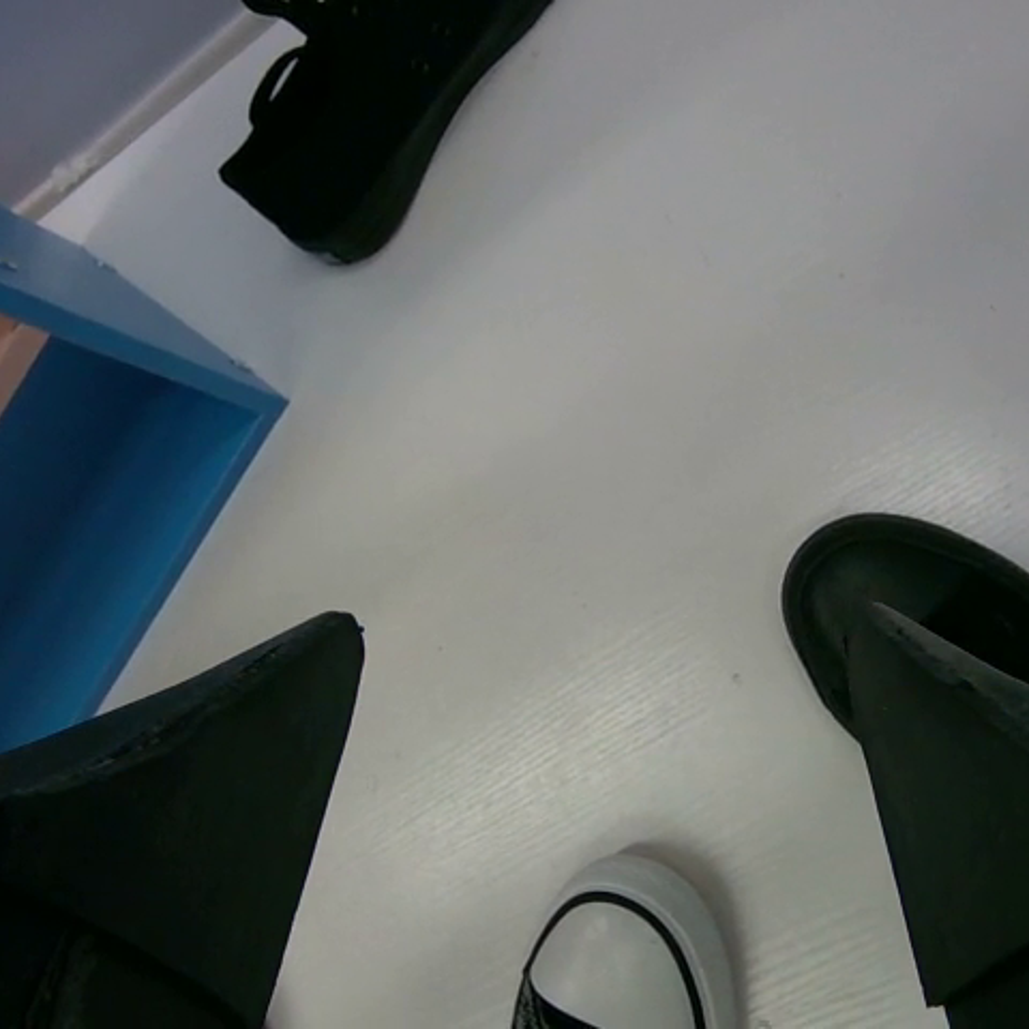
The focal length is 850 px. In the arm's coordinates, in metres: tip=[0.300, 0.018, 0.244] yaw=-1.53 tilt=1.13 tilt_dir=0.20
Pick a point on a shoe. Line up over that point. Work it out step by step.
Shoe: at (629, 955)
Where the gripper would land: (787, 677)
Offset right in the image ≈ -0.057 m
Offset up in the image ≈ -0.102 m
Image right, in the arm's axes = (cos(yaw), sin(yaw)) = (cos(-1.53), sin(-1.53)) = (0.041, -0.999)
Image up, in the arm's axes = (-sin(yaw), cos(yaw)) = (0.999, 0.041)
Move = offset right * image right + offset up * image up = -0.057 * (0.041, -0.999) + (-0.102) * (0.999, 0.041) = (-0.104, 0.053) m
Target = tip + move = (0.300, 0.018) + (-0.104, 0.053) = (0.196, 0.071) m
Distance to move = sqrt((-0.104)^2 + 0.053^2) = 0.117 m
Already lined up (within 0.02 m)? 0.117 >= 0.02, so no
